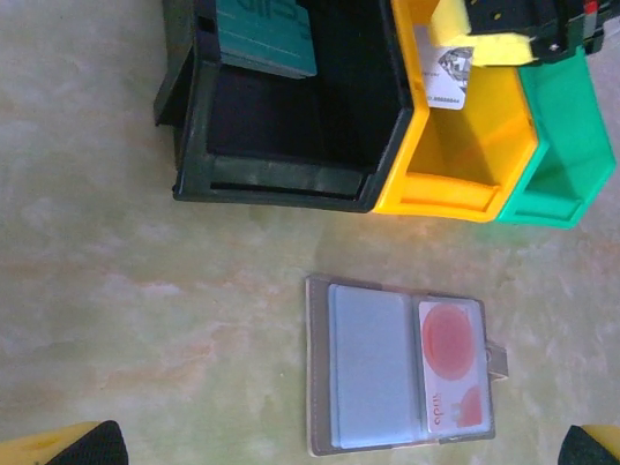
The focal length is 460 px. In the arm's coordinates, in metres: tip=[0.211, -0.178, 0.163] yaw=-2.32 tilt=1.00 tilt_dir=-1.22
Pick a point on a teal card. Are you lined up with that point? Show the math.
Teal card: pixel (263, 35)
Going straight down, the gripper lands at: (161, 426)
Error right in the image ≈ 0.024 m
Error up in the image ≈ 0.237 m
Image right, in the arm's axes = (cos(yaw), sin(yaw)) = (cos(-2.32), sin(-2.32)) = (-0.681, -0.732)
Image up, in the arm's axes = (-sin(yaw), cos(yaw)) = (0.732, -0.681)
Move = error right × image right + error up × image up = 0.024 × (-0.681, -0.732) + 0.237 × (0.732, -0.681) = (0.157, -0.179) m
Goal = tip + move = (0.211, -0.178) + (0.157, -0.179) = (0.368, -0.357) m
Length of the move = √(0.157² + (-0.179)²) = 0.238 m
Lined up (within 0.02 m)? 0.238 ≥ 0.02, so no
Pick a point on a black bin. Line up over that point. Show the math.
Black bin: pixel (281, 185)
Going straight down, the gripper lands at: (161, 426)
Error right in the image ≈ 0.034 m
Error up in the image ≈ 0.122 m
Image right, in the arm's axes = (cos(yaw), sin(yaw)) = (cos(-2.32), sin(-2.32)) = (-0.681, -0.732)
Image up, in the arm's axes = (-sin(yaw), cos(yaw)) = (0.732, -0.681)
Move = error right × image right + error up × image up = 0.034 × (-0.681, -0.732) + 0.122 × (0.732, -0.681) = (0.066, -0.108) m
Goal = tip + move = (0.211, -0.178) + (0.066, -0.108) = (0.277, -0.286) m
Length of the move = √(0.066² + (-0.108)²) = 0.127 m
Lined up before moving (within 0.02 m)? 0.127 ≥ 0.02, so no
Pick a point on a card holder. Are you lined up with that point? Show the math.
Card holder: pixel (315, 369)
Going straight down, the gripper lands at: (161, 426)
Error right in the image ≈ 0.081 m
Error up in the image ≈ 0.033 m
Image right, in the arm's axes = (cos(yaw), sin(yaw)) = (cos(-2.32), sin(-2.32)) = (-0.681, -0.732)
Image up, in the arm's axes = (-sin(yaw), cos(yaw)) = (0.732, -0.681)
Move = error right × image right + error up × image up = 0.081 × (-0.681, -0.732) + 0.033 × (0.732, -0.681) = (-0.031, -0.082) m
Goal = tip + move = (0.211, -0.178) + (-0.031, -0.082) = (0.180, -0.260) m
Length of the move = √((-0.031)² + (-0.082)²) = 0.088 m
Lined up (within 0.02 m)? 0.088 ≥ 0.02, so no
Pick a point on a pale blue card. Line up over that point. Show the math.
Pale blue card: pixel (370, 367)
Going straight down, the gripper lands at: (161, 426)
Error right in the image ≈ 0.115 m
Error up in the image ≈ 0.037 m
Image right, in the arm's axes = (cos(yaw), sin(yaw)) = (cos(-2.32), sin(-2.32)) = (-0.681, -0.732)
Image up, in the arm's axes = (-sin(yaw), cos(yaw)) = (0.732, -0.681)
Move = error right × image right + error up × image up = 0.115 × (-0.681, -0.732) + 0.037 × (0.732, -0.681) = (-0.051, -0.109) m
Goal = tip + move = (0.211, -0.178) + (-0.051, -0.109) = (0.160, -0.287) m
Length of the move = √((-0.051)² + (-0.109)²) = 0.120 m
Lined up before moving (within 0.02 m)? 0.120 ≥ 0.02, so no
